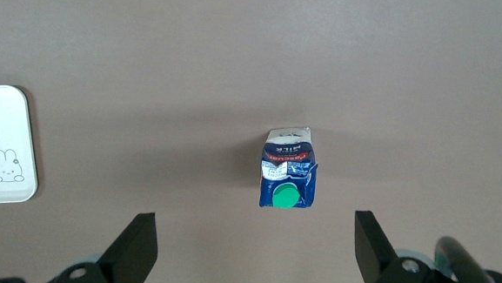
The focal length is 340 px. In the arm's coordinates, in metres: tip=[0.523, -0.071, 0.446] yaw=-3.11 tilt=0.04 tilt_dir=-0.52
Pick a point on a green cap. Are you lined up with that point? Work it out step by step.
Green cap: pixel (286, 193)
Where the gripper would land: (278, 103)
Error right in the image ≈ 0.014 m
Error up in the image ≈ -0.087 m
Image right, in the arm's axes = (cos(yaw), sin(yaw)) = (cos(-3.11), sin(-3.11)) = (-1.000, -0.032)
Image up, in the arm's axes = (-sin(yaw), cos(yaw)) = (0.032, -1.000)
Move = error right × image right + error up × image up = 0.014 × (-1.000, -0.032) + (-0.087) × (0.032, -1.000) = (-0.017, 0.087) m
Goal = tip + move = (0.523, -0.071) + (-0.017, 0.087) = (0.506, 0.016) m
Length of the move = √((-0.017)² + 0.087²) = 0.089 m
Lined up (within 0.02 m)? 0.089 ≥ 0.02, so no
